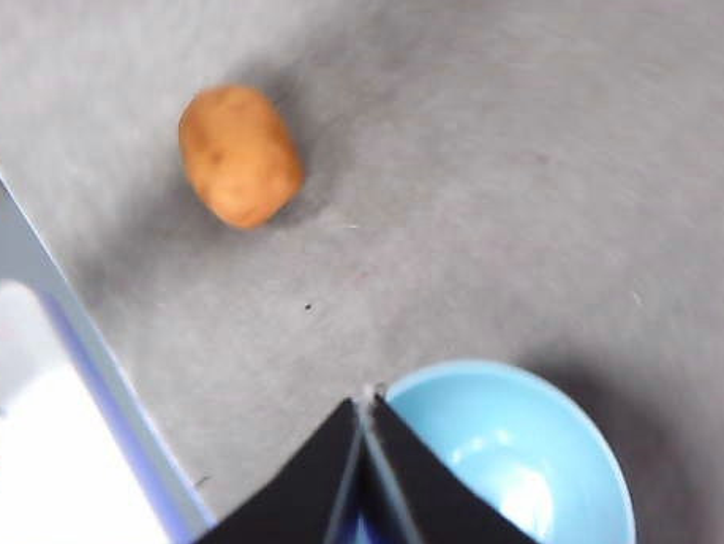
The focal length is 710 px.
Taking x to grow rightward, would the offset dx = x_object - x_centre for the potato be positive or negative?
Negative.
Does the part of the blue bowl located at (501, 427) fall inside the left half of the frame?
No.
